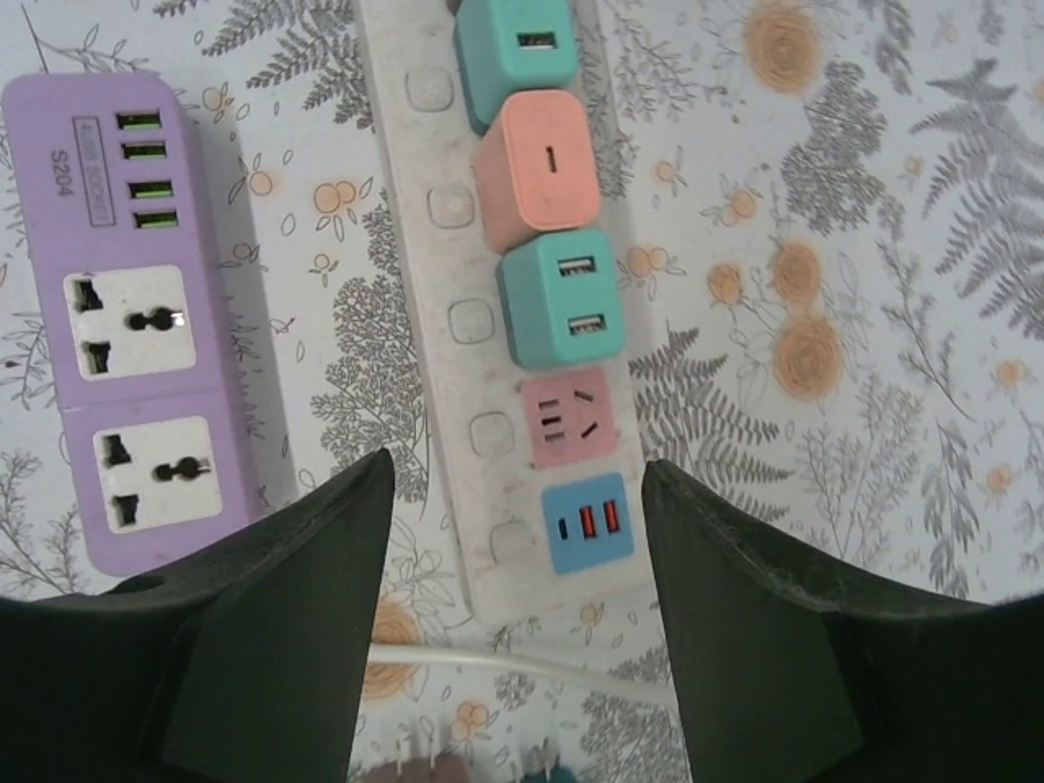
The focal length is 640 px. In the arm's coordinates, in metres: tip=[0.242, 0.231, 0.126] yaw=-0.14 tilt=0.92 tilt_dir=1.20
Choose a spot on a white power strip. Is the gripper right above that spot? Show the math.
White power strip: pixel (473, 382)
Where the gripper would land: (451, 444)
Error right in the image ≈ 0.008 m
Error up in the image ≈ 0.022 m
Image right, in the arm's axes = (cos(yaw), sin(yaw)) = (cos(-0.14), sin(-0.14)) = (0.990, -0.140)
Image up, in the arm's axes = (-sin(yaw), cos(yaw)) = (0.140, 0.990)
Move = error right * image right + error up * image up = 0.008 * (0.990, -0.140) + 0.022 * (0.140, 0.990) = (0.011, 0.021) m
New position = tip + move = (0.242, 0.231) + (0.011, 0.021) = (0.253, 0.252) m
Length of the move = sqrt(0.011^2 + 0.021^2) = 0.024 m
Lined up (within 0.02 m)? 0.024 >= 0.02, so no
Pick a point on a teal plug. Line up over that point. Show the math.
Teal plug: pixel (563, 314)
Where the gripper would land: (451, 444)
Error right in the image ≈ 0.025 m
Error up in the image ≈ 0.043 m
Image right, in the arm's axes = (cos(yaw), sin(yaw)) = (cos(-0.14), sin(-0.14)) = (0.990, -0.140)
Image up, in the arm's axes = (-sin(yaw), cos(yaw)) = (0.140, 0.990)
Move = error right * image right + error up * image up = 0.025 * (0.990, -0.140) + 0.043 * (0.140, 0.990) = (0.031, 0.039) m
New position = tip + move = (0.242, 0.231) + (0.031, 0.039) = (0.273, 0.270) m
Length of the move = sqrt(0.031^2 + 0.039^2) = 0.050 m
Already lined up (within 0.02 m)? 0.050 >= 0.02, so no
